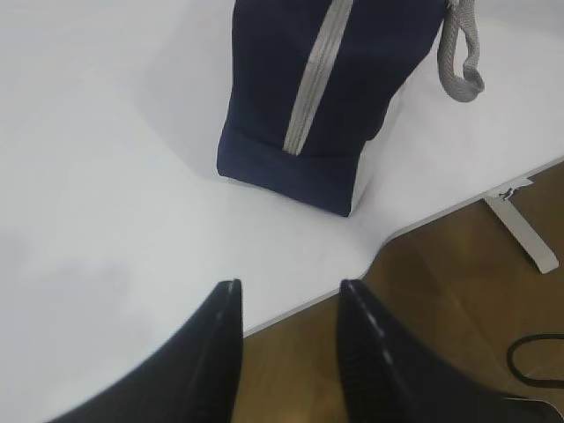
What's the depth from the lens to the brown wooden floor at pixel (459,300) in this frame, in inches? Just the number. 46.7
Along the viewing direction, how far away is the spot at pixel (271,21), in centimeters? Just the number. 25.8
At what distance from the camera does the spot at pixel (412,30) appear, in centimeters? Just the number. 25.9
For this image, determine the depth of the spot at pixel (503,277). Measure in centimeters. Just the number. 120.9
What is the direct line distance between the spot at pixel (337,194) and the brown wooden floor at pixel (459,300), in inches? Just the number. 37.5
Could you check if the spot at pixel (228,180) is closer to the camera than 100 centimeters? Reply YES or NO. YES
